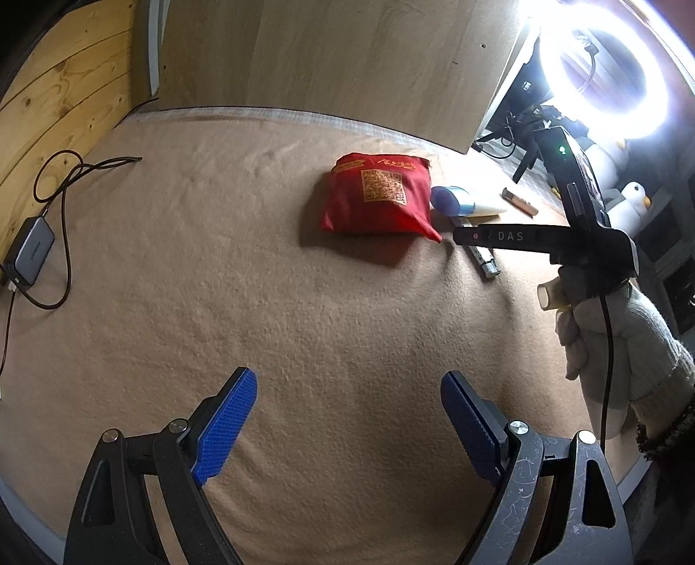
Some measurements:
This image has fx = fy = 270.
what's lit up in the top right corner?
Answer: a white ring light
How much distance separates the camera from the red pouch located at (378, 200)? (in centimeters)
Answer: Somewhere near 20.3 cm.
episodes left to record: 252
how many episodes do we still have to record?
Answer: 252 episodes
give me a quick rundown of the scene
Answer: A work surface covered in brown cloth has a red pouch and a few small items near the back, with a black adapter and cable on the left. A gloved hand on the right is by a black device marked DAS, under a bright ring light. Two black gripper fingers with blue pads reach in from the bottom.
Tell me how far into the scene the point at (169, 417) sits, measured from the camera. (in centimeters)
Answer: Approximately 12.9 cm.
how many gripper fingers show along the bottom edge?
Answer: There are two gripper fingers.
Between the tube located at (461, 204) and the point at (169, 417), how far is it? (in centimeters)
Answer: It comes to 29.8 cm.
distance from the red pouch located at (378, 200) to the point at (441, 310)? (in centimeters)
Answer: Around 10.5 cm, point to point.
